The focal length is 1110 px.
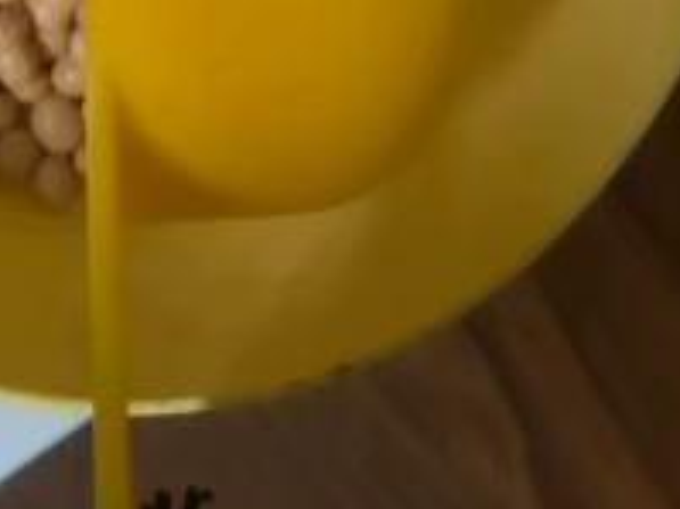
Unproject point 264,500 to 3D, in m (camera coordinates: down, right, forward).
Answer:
(0.047, -0.015, 0.215)

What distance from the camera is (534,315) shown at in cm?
21.7

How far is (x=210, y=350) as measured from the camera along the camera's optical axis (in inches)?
4.82

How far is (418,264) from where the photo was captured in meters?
0.13

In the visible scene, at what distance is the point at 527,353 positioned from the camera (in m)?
0.22

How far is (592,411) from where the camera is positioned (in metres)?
0.22

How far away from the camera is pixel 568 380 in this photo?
222 millimetres

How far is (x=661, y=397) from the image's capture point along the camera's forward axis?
226 millimetres

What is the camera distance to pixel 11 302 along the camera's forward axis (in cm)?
12.7

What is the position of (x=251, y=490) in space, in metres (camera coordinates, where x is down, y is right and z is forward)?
(0.045, -0.018, 0.214)

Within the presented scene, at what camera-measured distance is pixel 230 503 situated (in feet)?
0.70

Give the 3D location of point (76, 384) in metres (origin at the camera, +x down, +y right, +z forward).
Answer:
(0.014, -0.029, 0.118)
